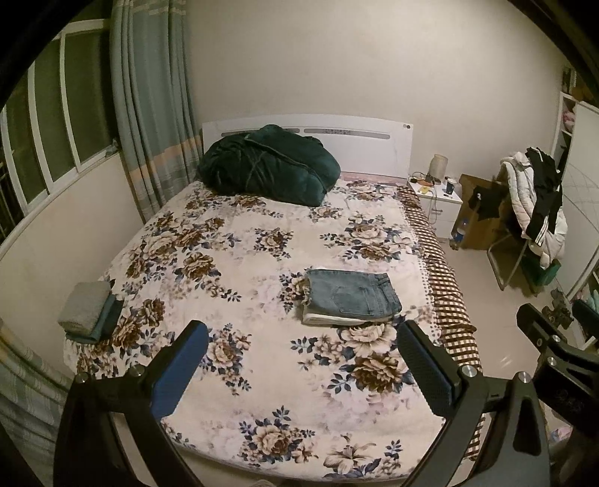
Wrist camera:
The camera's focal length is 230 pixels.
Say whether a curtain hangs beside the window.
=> Yes, a curtain hangs there.
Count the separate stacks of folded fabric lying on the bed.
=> There are two stacks of folded fabric on the bed.
What is the depth value of the pants at (350, 297)?
=> 29.7 inches
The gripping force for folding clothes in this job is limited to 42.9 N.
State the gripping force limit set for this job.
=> The gripping force limit is 42.9 N.
What's the camera depth reading for the bed at (239, 239)?
=> 43.0 inches
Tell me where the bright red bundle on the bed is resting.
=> The bundle on the bed is dark green, not bright red, and it rests near the headboard.
Compute the depth of the surface at (136, 159) in camera coordinates.
=> 47.1 inches
